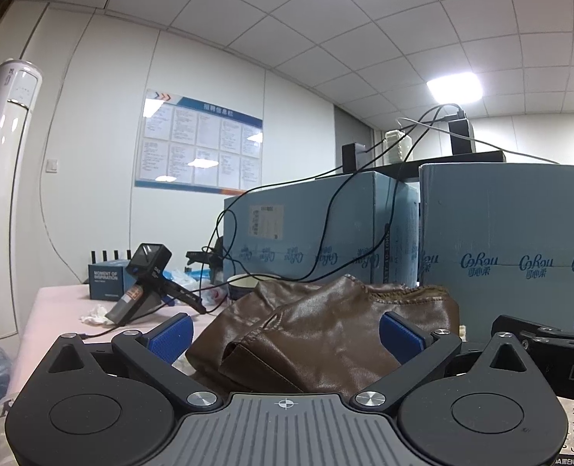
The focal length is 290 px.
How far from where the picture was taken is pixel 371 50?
7.420 feet

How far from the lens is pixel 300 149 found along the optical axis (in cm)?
308.4

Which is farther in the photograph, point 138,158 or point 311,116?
point 311,116

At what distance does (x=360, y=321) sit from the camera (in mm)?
271

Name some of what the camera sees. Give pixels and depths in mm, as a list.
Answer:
- desk (56, 299): 560 mm

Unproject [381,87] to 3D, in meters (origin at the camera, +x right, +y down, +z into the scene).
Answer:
(1.113, -1.733, 2.971)

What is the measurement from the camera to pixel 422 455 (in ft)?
0.126

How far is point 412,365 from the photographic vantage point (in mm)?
73

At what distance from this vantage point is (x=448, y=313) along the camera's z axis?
0.851 feet

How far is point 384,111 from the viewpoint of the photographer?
356.5 centimetres

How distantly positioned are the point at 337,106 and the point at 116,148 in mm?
2862

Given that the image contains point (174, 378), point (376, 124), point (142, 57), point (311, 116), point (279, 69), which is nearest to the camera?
point (174, 378)

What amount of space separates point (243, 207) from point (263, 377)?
546mm

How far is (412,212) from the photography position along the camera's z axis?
0.512 meters

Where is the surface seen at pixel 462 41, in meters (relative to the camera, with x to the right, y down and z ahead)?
(1.565, -1.740, 1.774)

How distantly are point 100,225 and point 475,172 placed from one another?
205.6cm

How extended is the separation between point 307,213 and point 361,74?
287.8 centimetres
